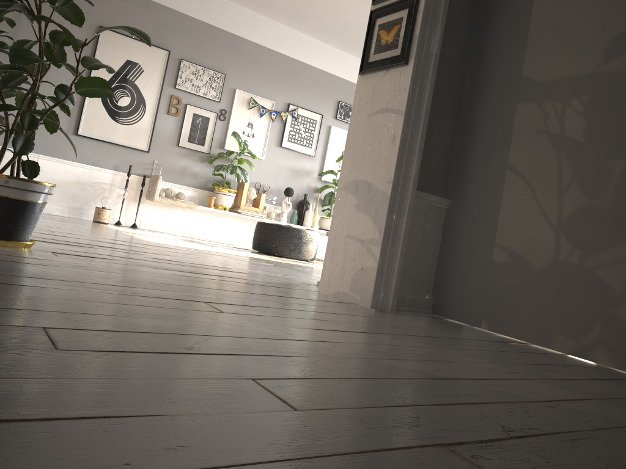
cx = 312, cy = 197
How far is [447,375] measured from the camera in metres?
1.35

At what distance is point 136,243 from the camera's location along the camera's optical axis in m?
3.80

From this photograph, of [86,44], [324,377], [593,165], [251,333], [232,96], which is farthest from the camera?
[232,96]

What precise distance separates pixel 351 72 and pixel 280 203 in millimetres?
2247

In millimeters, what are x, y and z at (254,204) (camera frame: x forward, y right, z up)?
(7010, -757, -87)

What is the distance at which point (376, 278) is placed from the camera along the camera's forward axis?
251cm

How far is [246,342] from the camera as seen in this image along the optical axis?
1290mm

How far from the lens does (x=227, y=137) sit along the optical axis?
22.5ft

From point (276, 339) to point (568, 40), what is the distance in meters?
1.94

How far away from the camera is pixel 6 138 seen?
2325mm

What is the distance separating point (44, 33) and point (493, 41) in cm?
217

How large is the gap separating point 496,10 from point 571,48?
53 cm

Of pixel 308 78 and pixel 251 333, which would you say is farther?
pixel 308 78

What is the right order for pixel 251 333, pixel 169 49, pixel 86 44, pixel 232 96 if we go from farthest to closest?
pixel 232 96 > pixel 169 49 > pixel 86 44 > pixel 251 333

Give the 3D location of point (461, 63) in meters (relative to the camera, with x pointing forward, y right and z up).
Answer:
(2.84, 0.78, 0.71)

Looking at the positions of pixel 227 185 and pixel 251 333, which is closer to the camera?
pixel 251 333

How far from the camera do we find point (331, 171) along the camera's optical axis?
758cm

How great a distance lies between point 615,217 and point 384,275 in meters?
0.99

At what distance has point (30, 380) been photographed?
30.6 inches

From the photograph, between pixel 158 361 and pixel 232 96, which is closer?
pixel 158 361

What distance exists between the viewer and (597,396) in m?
1.44

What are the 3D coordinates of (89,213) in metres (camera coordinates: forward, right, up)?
(5.98, -2.47, -0.18)

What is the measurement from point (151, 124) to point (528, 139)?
4.81 meters
